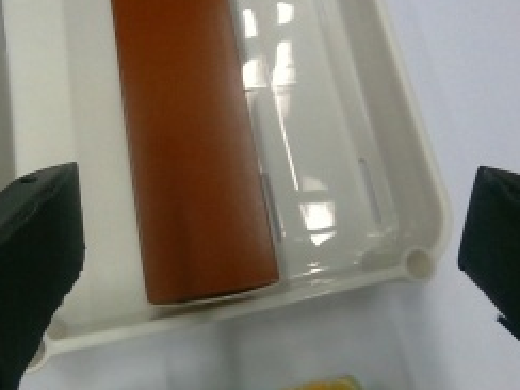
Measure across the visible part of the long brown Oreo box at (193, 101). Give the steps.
True span ≈ 4.6 cm
Opposite edges: (124, 111), (243, 94)
Span in pixels = √((243 - 124)² + (111 - 94)²) = 120 px
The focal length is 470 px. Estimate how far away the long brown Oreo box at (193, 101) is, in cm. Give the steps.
Distance = focal length × true span / span in pixels = 470 × 4.6 / 120 = 18.0 cm
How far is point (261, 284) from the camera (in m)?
0.17
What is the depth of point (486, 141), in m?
0.27
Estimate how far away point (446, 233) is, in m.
0.21
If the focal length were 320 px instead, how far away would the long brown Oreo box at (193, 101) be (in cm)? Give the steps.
Distance = focal length × true span / span in pixels = 320 × 4.6 / 120 = 12.3 cm
